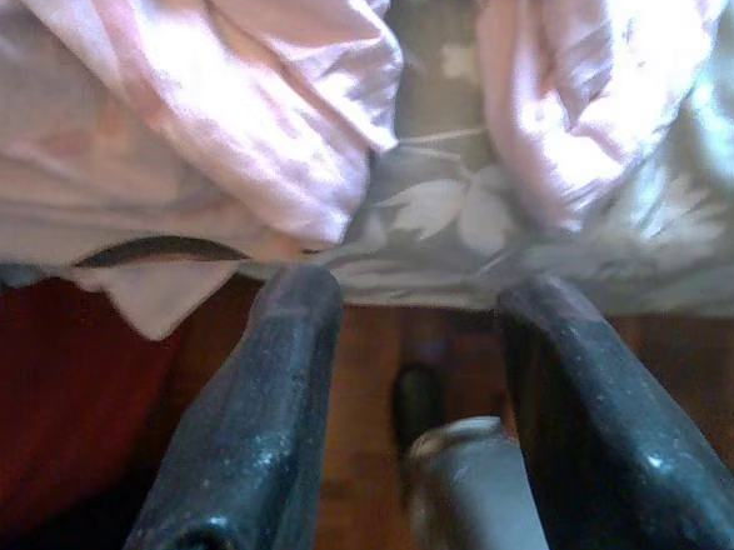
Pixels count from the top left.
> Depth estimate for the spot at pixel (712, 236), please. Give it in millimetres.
303 millimetres
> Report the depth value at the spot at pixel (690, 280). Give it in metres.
0.353 metres
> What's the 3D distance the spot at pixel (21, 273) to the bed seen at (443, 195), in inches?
9.5 inches
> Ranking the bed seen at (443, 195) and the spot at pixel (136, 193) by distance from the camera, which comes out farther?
The bed seen at (443, 195)
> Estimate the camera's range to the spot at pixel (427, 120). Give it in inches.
10.0 inches
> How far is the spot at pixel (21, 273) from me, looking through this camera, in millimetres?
287 millimetres
